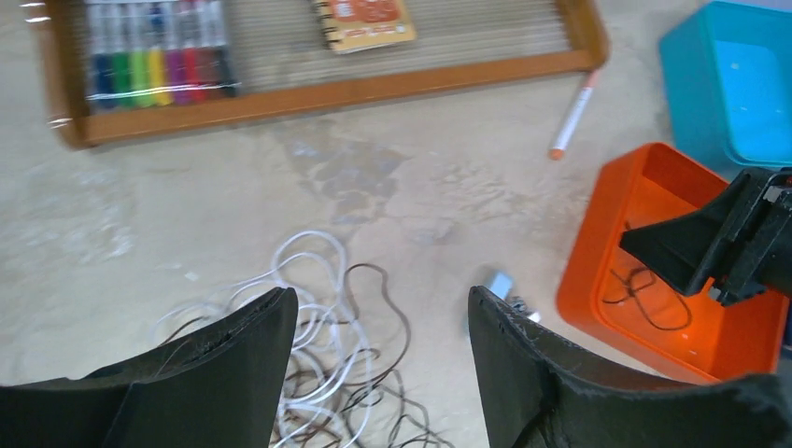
To reach the blue bin at column 716, row 131, the hand has to go right.
To be level with the blue bin at column 716, row 131, the gripper must still advance 263 mm.
